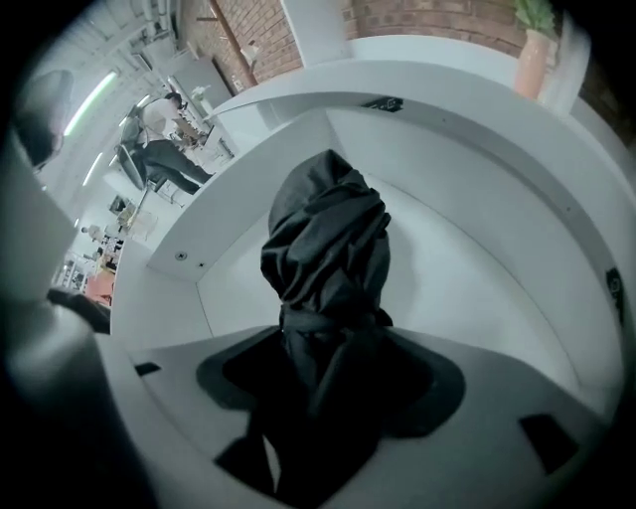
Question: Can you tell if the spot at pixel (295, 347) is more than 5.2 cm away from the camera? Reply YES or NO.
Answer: YES

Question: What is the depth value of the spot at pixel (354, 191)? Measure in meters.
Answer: 0.097

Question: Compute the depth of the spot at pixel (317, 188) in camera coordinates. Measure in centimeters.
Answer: 9.9

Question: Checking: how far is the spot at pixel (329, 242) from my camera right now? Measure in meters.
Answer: 0.087

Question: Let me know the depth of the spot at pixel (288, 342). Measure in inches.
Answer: 3.3

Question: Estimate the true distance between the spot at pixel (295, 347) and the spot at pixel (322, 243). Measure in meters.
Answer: 0.065

